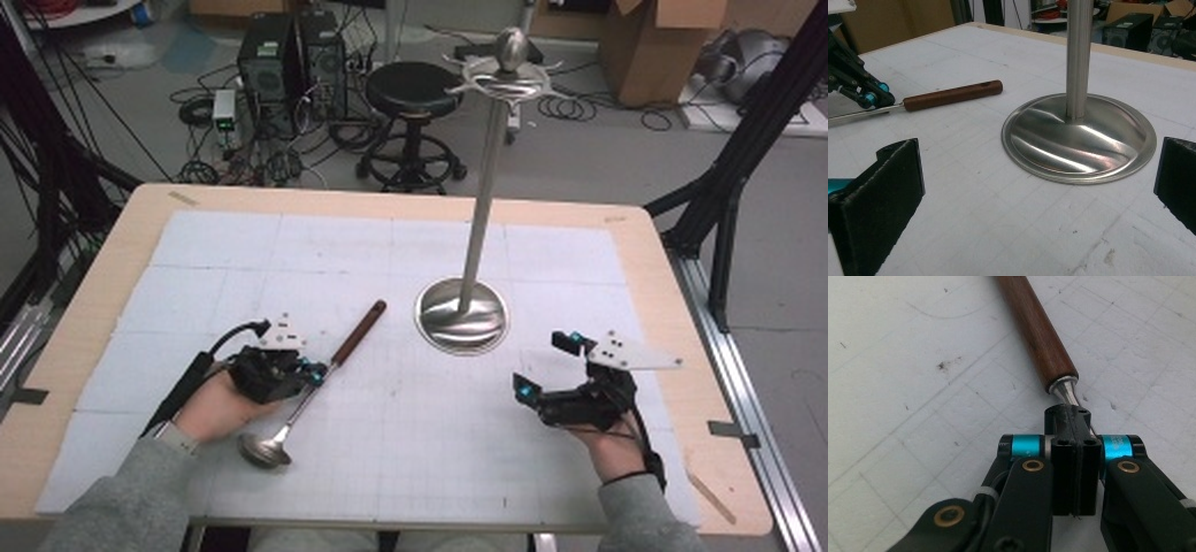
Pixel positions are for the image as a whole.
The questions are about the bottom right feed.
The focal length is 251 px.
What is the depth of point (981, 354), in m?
0.133
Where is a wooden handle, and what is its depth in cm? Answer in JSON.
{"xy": [1036, 330], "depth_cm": 11.6}
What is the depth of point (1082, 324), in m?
0.145
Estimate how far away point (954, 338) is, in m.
0.138
